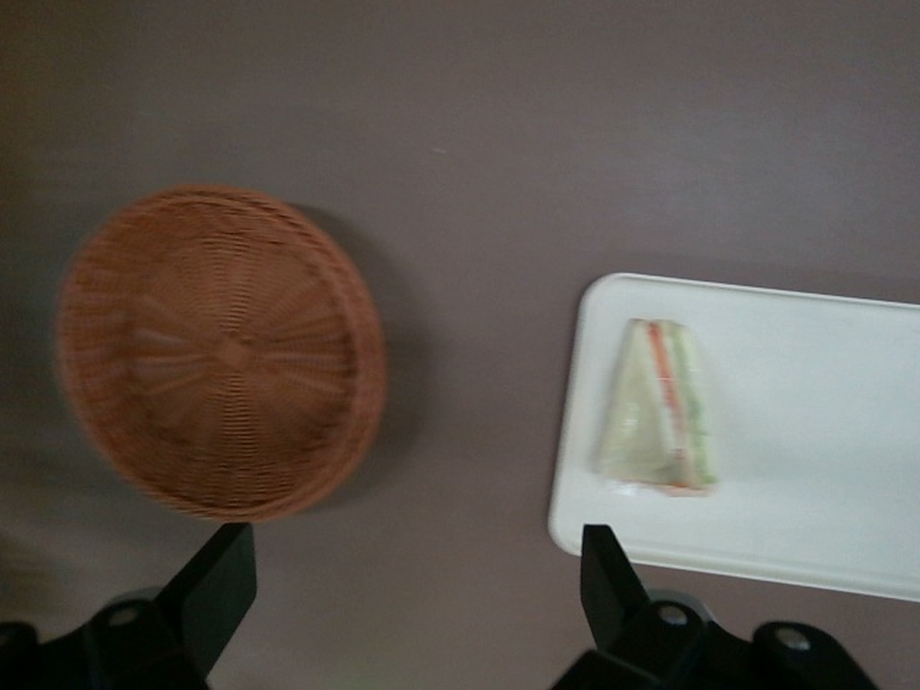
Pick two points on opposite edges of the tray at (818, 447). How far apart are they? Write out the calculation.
Physical span ≈ 26.3 cm
Opposite edges: (732, 575), (763, 290)
Apparent span = √((763 - 732)² + (575 - 290)²) = 287 px
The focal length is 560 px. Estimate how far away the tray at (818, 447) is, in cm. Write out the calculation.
Distance from the camera = focal length × physical span / apparent span = 560 × 26.3 / 287 = 51.3 cm
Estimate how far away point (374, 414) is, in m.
0.465
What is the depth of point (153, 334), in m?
0.512
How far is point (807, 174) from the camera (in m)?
0.448
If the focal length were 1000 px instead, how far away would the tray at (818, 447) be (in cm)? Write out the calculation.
Distance from the camera = focal length × physical span / apparent span = 1000 × 26.3 / 287 = 91.6 cm
